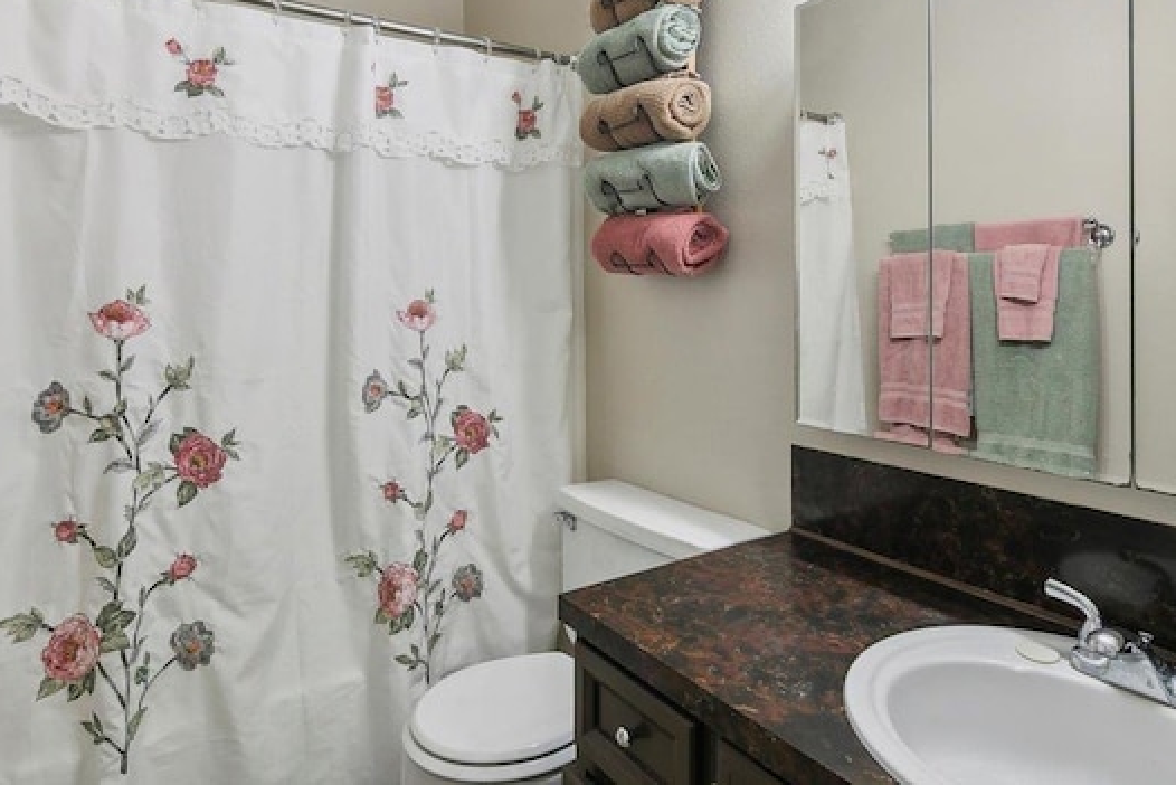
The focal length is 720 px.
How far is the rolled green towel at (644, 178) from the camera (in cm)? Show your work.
Endpoints: (584, 184), (721, 172)
Actual span ≈ 29.4 cm
Apparent span = √((721 - 584)² + (184 - 172)²) = 138 px
Depth = focal length × actual span / apparent span = 720 × 29.4 / 138 = 153.4 cm
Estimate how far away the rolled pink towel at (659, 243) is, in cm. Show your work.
Endpoints: (590, 243), (728, 243)
Actual span ≈ 29.4 cm
Apparent span = 728 - 590 = 138 px
Depth = focal length × actual span / apparent span = 720 × 29.4 / 138 = 153.4 cm
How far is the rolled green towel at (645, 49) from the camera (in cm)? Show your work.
Endpoints: (573, 68), (702, 28)
Actual span ≈ 28.2 cm
Apparent span = √((702 - 573)² + (68 - 28)²) = 135 px
Depth = focal length × actual span / apparent span = 720 × 28.2 / 135 = 150.4 cm
